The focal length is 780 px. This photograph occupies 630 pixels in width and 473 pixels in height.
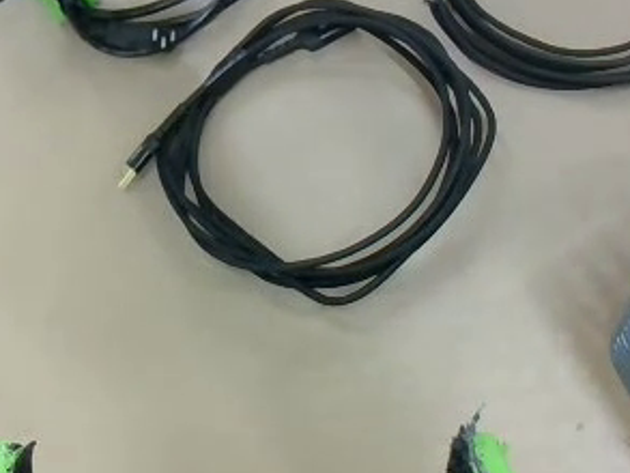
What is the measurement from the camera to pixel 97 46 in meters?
0.46

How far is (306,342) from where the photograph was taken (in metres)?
0.39

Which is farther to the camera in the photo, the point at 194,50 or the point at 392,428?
the point at 194,50

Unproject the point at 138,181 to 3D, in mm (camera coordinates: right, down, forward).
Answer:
(-100, -31, 435)

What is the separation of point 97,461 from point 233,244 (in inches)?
5.36

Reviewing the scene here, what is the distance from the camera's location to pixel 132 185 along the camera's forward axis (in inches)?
17.11

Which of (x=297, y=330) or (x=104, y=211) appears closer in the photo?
(x=297, y=330)

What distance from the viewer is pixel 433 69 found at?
0.40 metres

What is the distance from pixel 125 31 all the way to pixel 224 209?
0.13 metres

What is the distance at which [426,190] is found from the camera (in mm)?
380

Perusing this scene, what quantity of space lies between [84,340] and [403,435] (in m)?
0.18

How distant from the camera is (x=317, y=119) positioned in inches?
16.72

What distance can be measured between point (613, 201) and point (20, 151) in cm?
34.7

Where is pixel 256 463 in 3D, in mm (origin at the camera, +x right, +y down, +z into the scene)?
(-28, 112, 374)

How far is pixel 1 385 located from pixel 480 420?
0.26 m

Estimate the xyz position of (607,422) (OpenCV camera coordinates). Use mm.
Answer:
(141, 88, 348)

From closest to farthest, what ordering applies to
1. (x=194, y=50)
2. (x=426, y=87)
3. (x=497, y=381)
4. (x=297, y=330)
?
(x=497, y=381) < (x=297, y=330) < (x=426, y=87) < (x=194, y=50)

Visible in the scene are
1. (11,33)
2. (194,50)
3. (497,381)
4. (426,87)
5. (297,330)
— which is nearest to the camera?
(497,381)

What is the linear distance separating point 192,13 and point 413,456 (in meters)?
0.28

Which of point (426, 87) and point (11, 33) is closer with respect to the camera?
point (426, 87)

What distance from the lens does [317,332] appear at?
389mm

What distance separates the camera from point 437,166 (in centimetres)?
38.3

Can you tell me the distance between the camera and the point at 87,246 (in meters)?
0.43
